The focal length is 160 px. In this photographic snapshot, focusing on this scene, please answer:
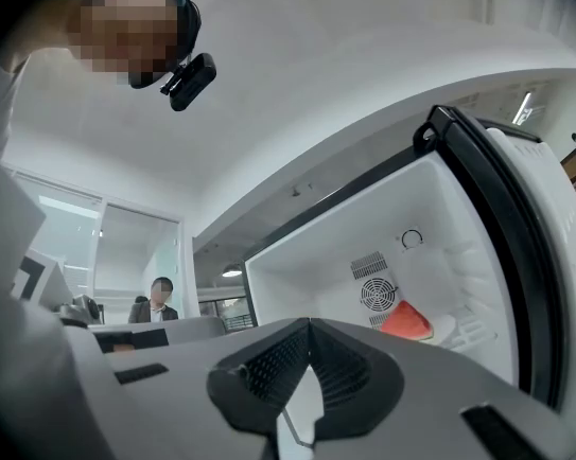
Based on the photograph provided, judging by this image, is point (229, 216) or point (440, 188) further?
point (229, 216)

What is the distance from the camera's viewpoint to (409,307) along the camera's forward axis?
0.196 metres

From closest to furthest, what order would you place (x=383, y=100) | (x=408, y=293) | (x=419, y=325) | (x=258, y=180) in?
(x=419, y=325) < (x=408, y=293) < (x=383, y=100) < (x=258, y=180)

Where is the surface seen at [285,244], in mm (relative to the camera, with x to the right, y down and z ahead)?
(-4, 24, 267)

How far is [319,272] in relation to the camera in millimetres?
429

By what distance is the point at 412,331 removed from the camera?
179 millimetres

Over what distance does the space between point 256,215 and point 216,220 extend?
77.20 inches

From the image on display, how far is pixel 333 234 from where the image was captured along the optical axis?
265mm

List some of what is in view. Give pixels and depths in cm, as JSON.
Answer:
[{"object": "watermelon slice", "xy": [403, 320], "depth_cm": 19.3}]

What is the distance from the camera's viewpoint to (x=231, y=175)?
172.0cm

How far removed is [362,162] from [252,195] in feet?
7.627

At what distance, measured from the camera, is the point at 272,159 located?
1.376m

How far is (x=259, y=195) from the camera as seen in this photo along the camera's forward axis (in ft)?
4.938

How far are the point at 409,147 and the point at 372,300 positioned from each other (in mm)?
313

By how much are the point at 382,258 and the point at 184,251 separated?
1940 millimetres

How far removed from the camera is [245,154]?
167.8 cm

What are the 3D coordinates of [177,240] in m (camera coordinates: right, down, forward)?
(-1.297, 0.103, 1.728)

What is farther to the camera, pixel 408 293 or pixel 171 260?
pixel 171 260
